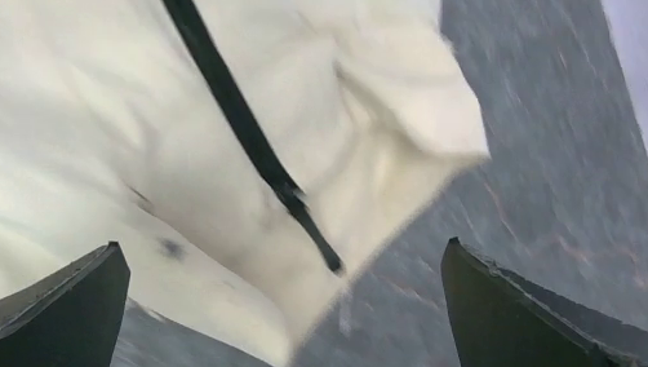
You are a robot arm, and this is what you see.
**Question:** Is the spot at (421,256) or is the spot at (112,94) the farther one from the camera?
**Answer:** The spot at (421,256) is more distant.

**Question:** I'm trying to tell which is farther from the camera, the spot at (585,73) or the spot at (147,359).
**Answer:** The spot at (585,73) lies farther out.

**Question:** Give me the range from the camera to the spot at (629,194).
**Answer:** About 51.4 centimetres from the camera.

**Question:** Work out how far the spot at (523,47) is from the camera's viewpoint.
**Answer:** Estimated at 42.4 centimetres.

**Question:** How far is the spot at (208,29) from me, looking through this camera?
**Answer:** Around 26.8 centimetres.

